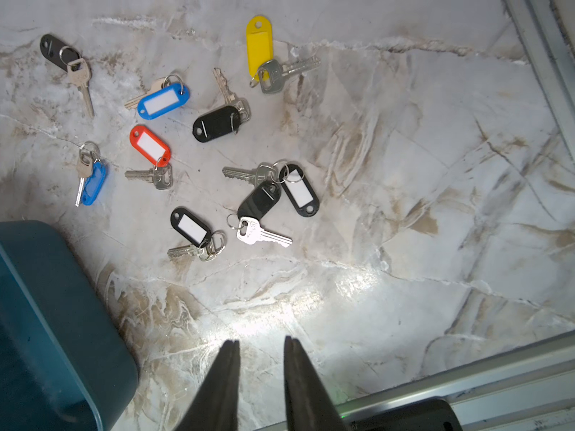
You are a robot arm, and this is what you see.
Question: What is the distance between the camera and point x=135, y=49?
1) 37.8 cm 2) 21.6 cm
Answer: 2

Question: What is the distance between the camera and point x=324, y=276?
1) 42.0 cm 2) 23.0 cm
Answer: 2

Question: What is the distance between the camera and point x=31, y=241?
1) 40.3 cm 2) 20.9 cm 3) 77.7 cm
Answer: 2

Question: What is the distance between the camera and point x=459, y=110?
1) 11.1 cm 2) 20.5 cm
Answer: 2

Question: What is the distance between the camera and point x=96, y=174?
1) 23.1 cm 2) 44.3 cm
Answer: 1

Question: What is the distance between the camera and point x=233, y=298?
1) 12.3 cm 2) 6.3 cm 3) 3.2 cm 4) 24.0 cm
Answer: 4

Question: How far is point x=224, y=45 to point x=96, y=174?
1) 9.4 cm 2) 33.1 cm 3) 17.6 cm 4) 62.3 cm
Answer: 3

